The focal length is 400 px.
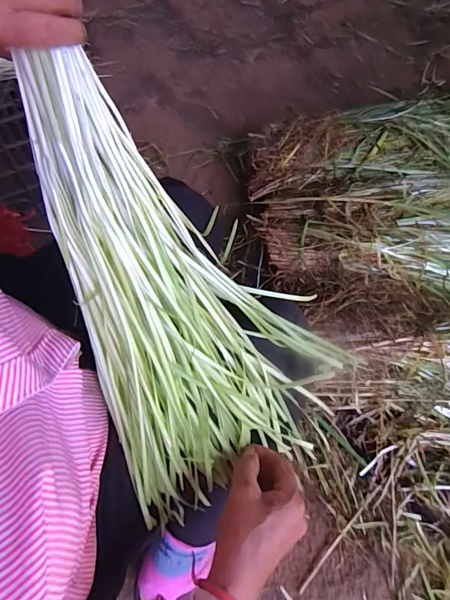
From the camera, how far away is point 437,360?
65.7 centimetres

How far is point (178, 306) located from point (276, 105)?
88.8 cm

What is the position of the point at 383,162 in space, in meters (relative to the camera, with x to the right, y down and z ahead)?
(0.335, -0.298, 0.805)

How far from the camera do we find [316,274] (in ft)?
2.44

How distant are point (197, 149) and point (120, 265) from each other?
0.71m

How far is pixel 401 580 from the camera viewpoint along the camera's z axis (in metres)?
0.65

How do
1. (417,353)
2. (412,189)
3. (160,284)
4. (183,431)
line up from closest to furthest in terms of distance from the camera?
1. (160,284)
2. (183,431)
3. (417,353)
4. (412,189)

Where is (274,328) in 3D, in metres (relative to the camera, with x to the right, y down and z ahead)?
(0.054, 0.024, 0.445)

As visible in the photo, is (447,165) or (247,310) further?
(447,165)

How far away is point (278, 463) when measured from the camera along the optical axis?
1.367 ft

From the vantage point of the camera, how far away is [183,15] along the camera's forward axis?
1.18 meters

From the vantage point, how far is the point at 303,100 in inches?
41.51

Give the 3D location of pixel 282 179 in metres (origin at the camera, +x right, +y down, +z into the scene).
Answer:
(0.125, -0.271, 0.832)

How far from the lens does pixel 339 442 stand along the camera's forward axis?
0.71 metres

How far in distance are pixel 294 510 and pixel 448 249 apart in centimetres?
50.6

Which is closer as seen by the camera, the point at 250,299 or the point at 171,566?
the point at 250,299

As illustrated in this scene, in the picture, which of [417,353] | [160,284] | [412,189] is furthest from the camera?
[412,189]

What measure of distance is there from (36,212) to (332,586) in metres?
0.82

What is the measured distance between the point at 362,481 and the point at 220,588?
0.42 m

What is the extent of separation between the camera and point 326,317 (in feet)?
2.23

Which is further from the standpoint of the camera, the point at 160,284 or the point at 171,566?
the point at 171,566

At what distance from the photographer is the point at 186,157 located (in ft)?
3.15

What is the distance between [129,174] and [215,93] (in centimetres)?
87.2
